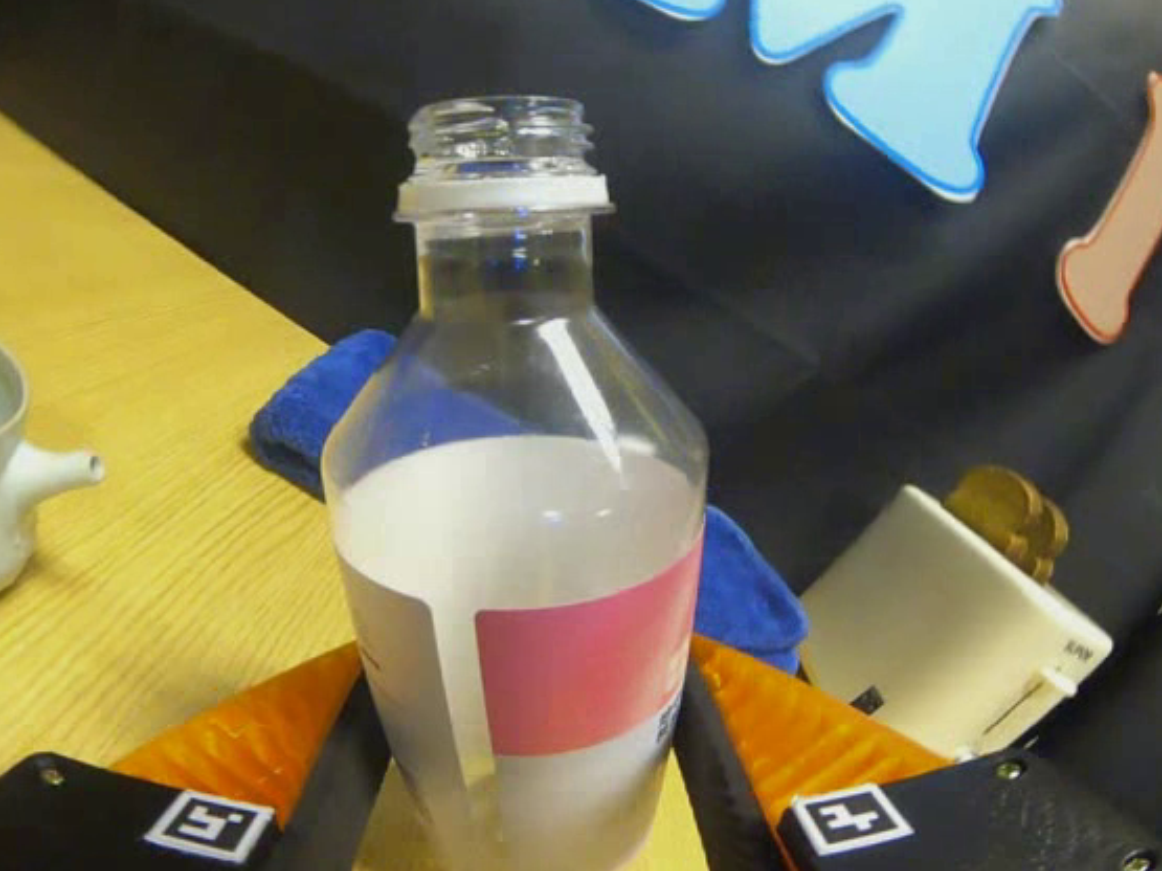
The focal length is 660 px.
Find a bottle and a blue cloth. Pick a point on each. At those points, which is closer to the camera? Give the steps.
Bottle: at (514, 451), depth ≈ 8.6 cm
Blue cloth: at (746, 608), depth ≈ 35.4 cm
Comparison: 8.6 < 35.4
Answer: bottle
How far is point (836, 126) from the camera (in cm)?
41.1
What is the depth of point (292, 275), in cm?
45.4
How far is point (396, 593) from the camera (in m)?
0.088
